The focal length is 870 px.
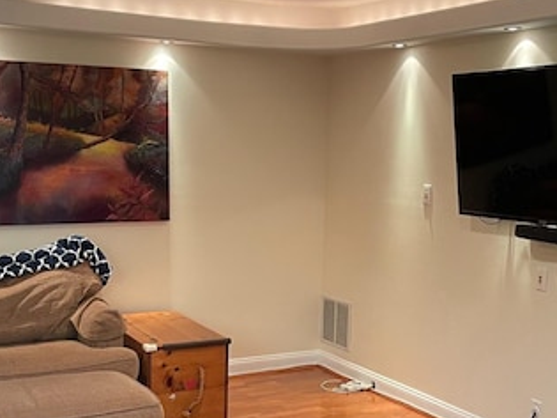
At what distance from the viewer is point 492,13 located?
4.00 meters

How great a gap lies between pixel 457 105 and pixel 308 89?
60.5 inches

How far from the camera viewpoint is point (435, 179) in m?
4.83

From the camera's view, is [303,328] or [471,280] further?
[303,328]

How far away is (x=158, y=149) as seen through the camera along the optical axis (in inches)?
209

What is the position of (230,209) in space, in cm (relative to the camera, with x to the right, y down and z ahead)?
(-30, 1, 561)

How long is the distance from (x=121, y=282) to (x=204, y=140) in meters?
1.01

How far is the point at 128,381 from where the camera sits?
155 inches

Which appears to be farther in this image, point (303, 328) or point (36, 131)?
point (303, 328)

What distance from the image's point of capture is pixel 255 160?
5663 millimetres

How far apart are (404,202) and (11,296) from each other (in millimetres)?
2238

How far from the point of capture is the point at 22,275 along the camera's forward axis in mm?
4808

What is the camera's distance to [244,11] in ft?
17.5

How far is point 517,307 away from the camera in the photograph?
4260 mm

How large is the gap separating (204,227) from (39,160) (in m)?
1.08

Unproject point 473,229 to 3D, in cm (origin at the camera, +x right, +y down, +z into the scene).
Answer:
(102, 11, 455)

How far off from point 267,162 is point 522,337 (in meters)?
2.16

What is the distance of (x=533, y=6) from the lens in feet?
12.4

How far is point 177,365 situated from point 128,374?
0.89 feet

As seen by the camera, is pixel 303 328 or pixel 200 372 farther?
pixel 303 328

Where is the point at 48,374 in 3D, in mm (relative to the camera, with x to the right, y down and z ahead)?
(-1080, 780, 4129)
